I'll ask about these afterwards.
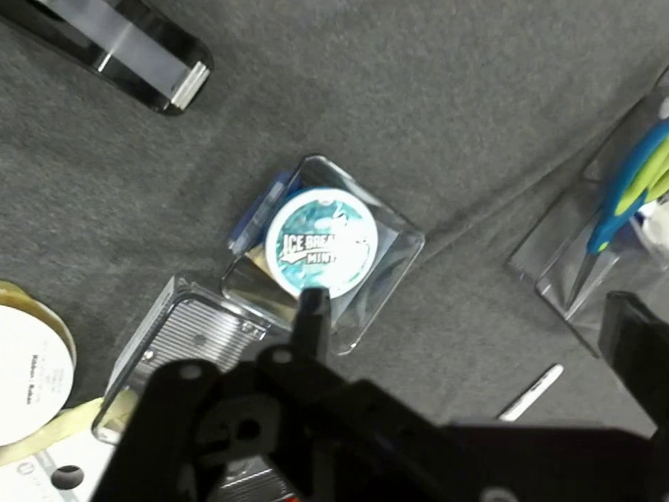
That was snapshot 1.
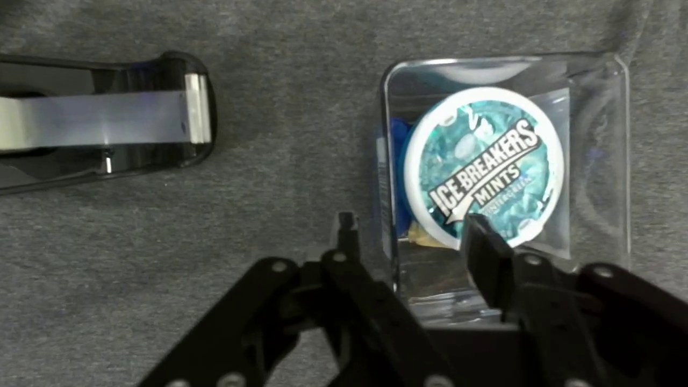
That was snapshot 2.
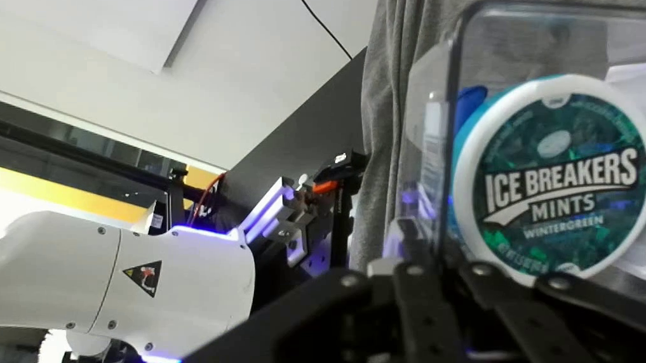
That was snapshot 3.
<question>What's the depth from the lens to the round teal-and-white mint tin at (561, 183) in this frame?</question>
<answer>15.1 cm</answer>
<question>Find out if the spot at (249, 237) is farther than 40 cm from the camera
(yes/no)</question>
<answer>Yes</answer>
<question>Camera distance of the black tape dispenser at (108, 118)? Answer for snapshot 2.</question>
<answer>15.2 cm</answer>
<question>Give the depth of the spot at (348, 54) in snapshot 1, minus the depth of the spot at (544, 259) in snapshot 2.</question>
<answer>23.2 cm</answer>
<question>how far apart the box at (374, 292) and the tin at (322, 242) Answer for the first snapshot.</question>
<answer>5.4 cm</answer>
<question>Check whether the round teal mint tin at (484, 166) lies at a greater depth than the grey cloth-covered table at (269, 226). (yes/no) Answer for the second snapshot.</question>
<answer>No</answer>
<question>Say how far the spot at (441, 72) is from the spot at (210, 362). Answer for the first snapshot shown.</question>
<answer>32.9 cm</answer>
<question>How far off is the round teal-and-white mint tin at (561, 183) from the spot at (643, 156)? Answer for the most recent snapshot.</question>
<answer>3.0 cm</answer>
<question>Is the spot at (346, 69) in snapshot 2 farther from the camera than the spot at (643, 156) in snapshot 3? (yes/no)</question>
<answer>Yes</answer>
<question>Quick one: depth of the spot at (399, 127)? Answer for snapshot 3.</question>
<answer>43.8 cm</answer>
